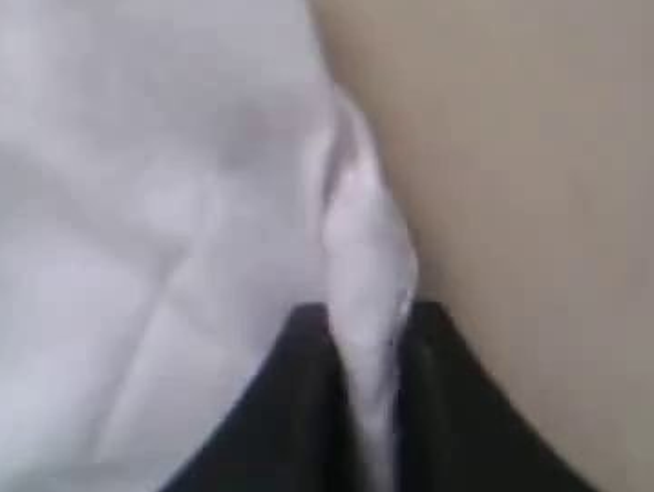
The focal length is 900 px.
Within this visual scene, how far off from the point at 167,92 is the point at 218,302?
0.032m

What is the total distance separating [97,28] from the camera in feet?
0.395

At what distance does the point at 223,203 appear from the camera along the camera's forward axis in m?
0.128

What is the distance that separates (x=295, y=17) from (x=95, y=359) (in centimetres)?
6.1

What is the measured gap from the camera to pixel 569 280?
0.457ft

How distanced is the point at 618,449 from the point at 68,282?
95 millimetres

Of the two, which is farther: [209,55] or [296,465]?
[209,55]

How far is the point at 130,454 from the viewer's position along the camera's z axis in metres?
0.143

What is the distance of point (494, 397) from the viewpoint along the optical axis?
0.093 m

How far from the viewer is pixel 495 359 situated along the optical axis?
0.495 feet

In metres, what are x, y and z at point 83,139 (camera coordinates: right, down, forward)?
(-0.034, -0.015, 0.127)

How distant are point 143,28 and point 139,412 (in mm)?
58

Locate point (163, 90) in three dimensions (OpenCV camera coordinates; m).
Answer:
(-0.022, -0.021, 0.122)

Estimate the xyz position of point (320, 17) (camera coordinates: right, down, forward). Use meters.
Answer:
(-0.001, -0.031, 0.120)

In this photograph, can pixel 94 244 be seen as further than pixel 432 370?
Yes

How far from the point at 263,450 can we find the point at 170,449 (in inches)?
2.45

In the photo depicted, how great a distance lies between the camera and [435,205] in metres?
0.136

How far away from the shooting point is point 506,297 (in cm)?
14.4

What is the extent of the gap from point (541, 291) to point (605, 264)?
11 mm

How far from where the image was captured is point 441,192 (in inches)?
5.27
